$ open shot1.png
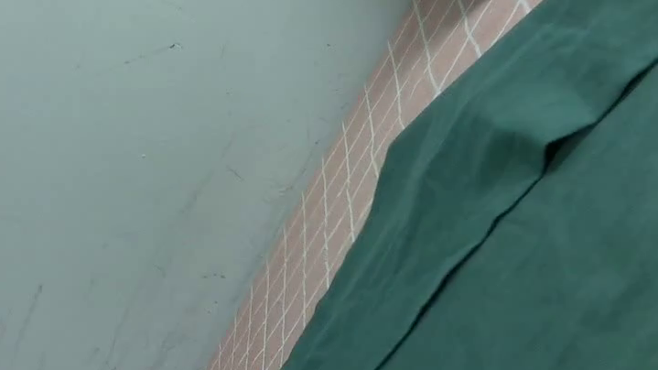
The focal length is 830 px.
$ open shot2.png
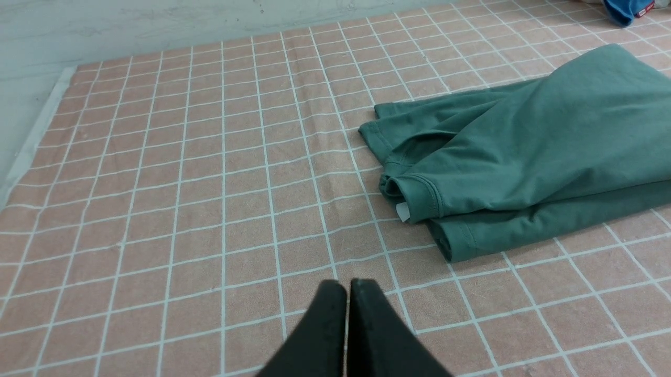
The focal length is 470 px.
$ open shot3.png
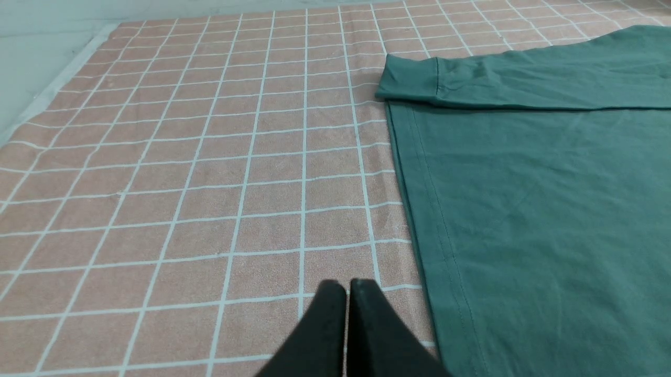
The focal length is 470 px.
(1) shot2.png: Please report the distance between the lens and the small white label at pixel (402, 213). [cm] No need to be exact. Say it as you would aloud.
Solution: Forty-two centimetres
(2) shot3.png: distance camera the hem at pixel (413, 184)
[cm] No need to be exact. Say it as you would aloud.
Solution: Thirty-six centimetres
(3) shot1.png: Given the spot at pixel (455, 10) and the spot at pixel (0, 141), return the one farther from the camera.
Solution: The spot at pixel (0, 141)
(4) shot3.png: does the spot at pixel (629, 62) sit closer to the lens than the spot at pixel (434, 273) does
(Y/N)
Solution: N
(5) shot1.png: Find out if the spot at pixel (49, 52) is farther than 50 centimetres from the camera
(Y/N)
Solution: Y
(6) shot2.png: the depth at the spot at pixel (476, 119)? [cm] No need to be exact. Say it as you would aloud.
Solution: Forty-eight centimetres
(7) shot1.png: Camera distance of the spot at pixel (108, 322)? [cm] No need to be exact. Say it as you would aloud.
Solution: One hundred one centimetres
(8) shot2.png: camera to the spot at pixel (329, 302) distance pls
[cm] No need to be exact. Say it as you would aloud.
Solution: Ten centimetres
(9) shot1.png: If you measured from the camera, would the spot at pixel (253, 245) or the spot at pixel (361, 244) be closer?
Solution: The spot at pixel (361, 244)
